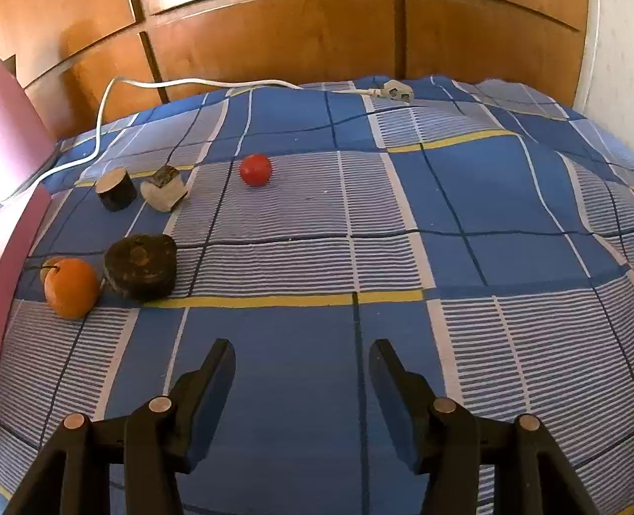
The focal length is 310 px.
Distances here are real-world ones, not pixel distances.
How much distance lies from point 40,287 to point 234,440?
21.0 cm

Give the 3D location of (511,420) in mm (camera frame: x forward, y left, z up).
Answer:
(103, -89, -72)

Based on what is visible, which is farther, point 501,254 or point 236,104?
point 236,104

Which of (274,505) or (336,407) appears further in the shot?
(336,407)

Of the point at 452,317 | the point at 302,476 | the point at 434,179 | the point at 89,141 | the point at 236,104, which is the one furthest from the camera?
the point at 89,141

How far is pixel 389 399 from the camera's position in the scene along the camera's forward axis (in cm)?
8.6

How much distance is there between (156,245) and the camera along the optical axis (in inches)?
6.54

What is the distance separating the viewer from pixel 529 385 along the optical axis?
0.369 ft

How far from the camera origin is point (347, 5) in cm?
32.6

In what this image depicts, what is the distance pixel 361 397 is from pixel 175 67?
0.508 meters

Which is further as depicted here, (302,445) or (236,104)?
(236,104)

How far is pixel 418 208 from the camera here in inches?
8.00

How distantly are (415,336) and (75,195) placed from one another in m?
0.356

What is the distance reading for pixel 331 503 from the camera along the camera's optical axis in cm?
9.0

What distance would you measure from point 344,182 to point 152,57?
1.347 feet

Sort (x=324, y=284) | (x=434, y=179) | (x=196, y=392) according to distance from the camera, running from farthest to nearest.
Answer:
1. (x=434, y=179)
2. (x=324, y=284)
3. (x=196, y=392)

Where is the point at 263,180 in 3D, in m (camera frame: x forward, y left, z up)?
(0.229, 0.041, 0.060)

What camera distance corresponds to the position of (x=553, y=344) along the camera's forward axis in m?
0.125

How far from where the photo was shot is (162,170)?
8.33 inches

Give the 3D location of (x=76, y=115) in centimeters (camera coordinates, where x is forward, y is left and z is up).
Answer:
(40.4, 45.6, 27.7)

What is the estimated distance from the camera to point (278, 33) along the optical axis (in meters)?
0.357

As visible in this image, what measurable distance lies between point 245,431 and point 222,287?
83mm

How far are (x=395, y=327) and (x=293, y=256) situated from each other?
0.241 feet
